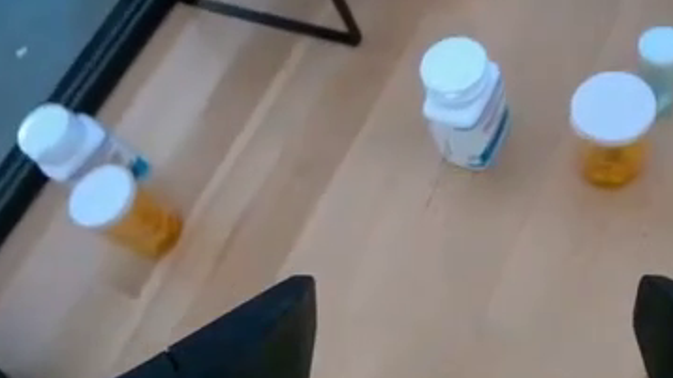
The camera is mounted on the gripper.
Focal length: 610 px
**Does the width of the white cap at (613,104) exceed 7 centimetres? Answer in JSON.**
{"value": false}

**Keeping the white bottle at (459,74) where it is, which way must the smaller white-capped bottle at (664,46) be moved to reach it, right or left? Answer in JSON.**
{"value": "left"}

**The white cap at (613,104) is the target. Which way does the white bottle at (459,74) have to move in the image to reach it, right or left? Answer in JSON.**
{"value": "right"}

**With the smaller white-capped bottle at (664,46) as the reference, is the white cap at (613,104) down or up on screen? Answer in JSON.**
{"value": "down"}

